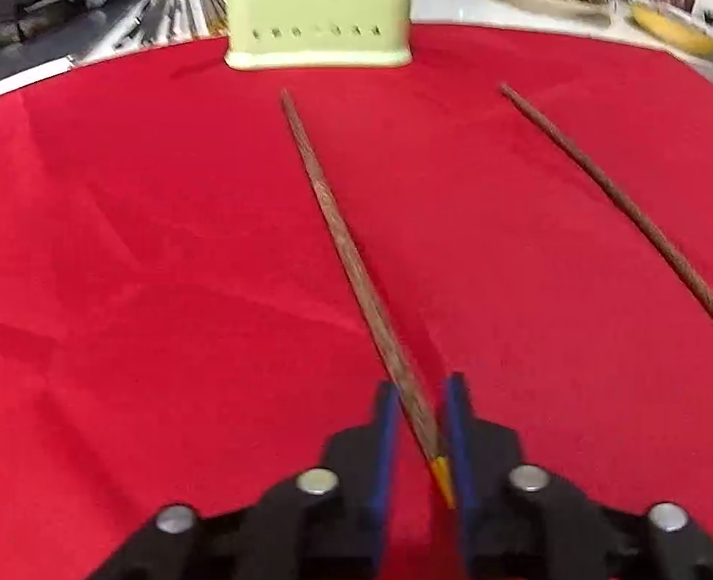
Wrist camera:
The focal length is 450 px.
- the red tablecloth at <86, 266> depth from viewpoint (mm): 174
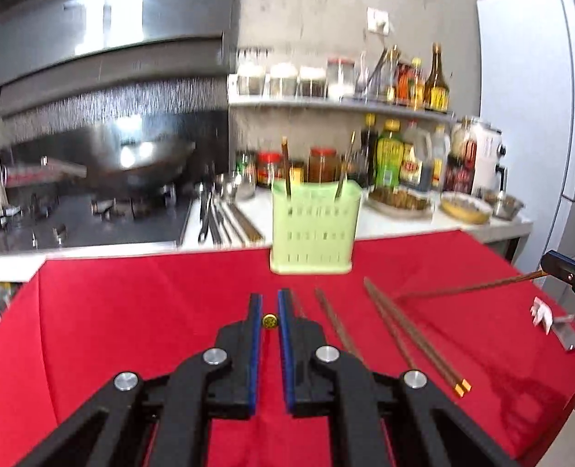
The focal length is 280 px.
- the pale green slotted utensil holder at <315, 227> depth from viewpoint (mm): 438
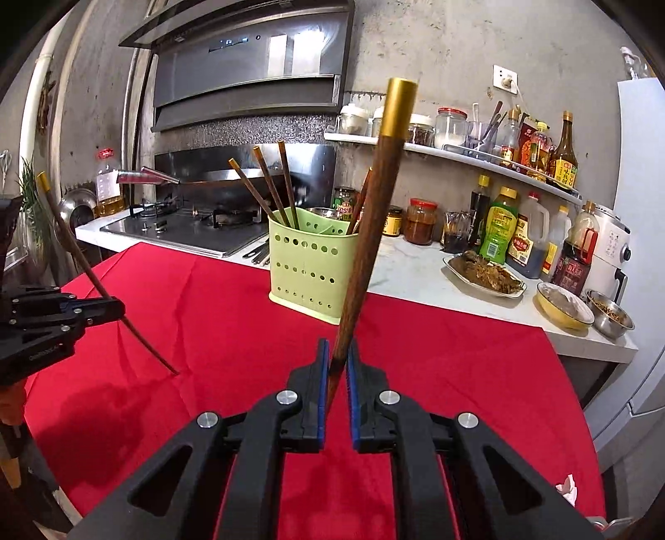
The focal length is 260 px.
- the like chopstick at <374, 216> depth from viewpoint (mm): 68
